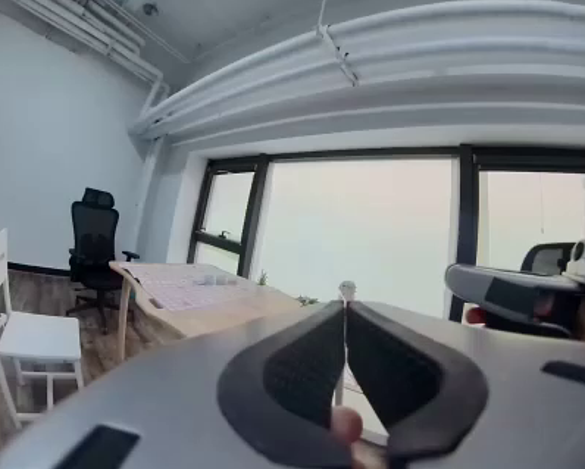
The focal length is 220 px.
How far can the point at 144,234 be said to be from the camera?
278.8cm

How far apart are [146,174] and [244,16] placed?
7.425 feet

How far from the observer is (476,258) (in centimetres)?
101.3

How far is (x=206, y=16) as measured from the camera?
1847 mm

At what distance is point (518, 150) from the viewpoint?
2.716 feet

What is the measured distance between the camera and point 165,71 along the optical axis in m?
2.443

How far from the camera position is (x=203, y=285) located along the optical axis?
1.322 metres

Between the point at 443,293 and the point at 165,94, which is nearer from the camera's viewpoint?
the point at 443,293

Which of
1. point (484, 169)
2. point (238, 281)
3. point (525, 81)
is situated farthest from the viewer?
point (238, 281)

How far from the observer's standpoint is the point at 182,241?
8.399 feet

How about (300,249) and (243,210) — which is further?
(243,210)

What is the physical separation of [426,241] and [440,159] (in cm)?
56.9

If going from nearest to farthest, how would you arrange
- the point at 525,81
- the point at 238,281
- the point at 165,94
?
the point at 525,81 → the point at 238,281 → the point at 165,94

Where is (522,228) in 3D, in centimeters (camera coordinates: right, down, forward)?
(132.0, 3.1, 87.7)

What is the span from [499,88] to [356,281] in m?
1.526

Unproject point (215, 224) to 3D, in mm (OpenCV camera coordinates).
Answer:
(-869, -101, 2535)

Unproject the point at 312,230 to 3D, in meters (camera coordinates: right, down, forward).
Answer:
(0.155, -0.033, 1.776)

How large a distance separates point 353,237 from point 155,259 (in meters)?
2.358

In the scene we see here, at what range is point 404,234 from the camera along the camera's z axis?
134.0 cm

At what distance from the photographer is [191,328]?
2.623ft

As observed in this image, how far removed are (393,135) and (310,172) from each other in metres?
0.809

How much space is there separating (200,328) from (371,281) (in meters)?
1.085

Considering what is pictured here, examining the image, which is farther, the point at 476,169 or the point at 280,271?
the point at 280,271
